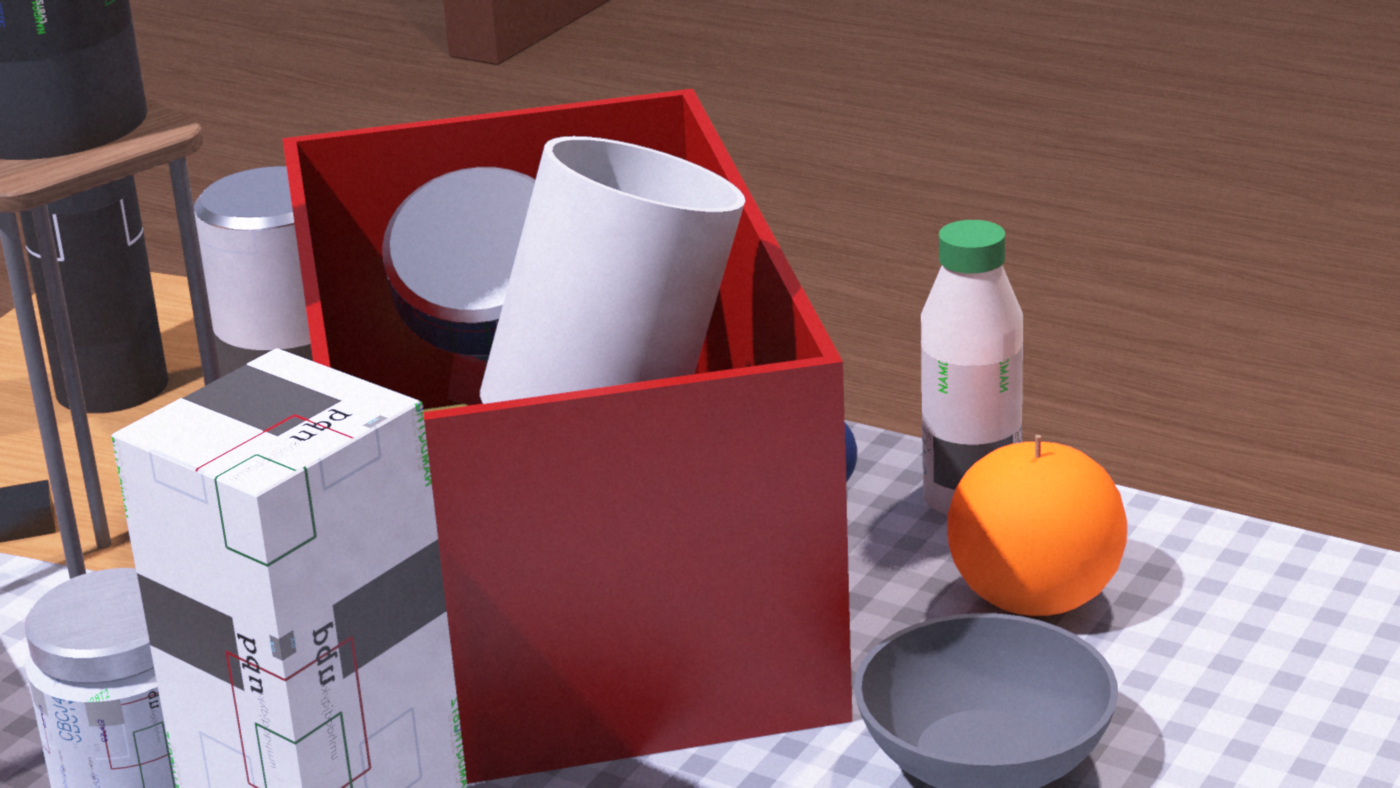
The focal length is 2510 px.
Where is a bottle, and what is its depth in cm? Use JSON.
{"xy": [969, 359], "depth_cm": 114.5}
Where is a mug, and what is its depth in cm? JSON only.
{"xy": [611, 271], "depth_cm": 97.8}
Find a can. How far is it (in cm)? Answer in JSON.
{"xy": [456, 255], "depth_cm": 110.8}
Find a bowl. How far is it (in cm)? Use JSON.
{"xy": [986, 700], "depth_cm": 104.5}
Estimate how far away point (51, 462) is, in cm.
100.3
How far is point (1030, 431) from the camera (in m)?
2.566
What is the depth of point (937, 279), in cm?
115.1
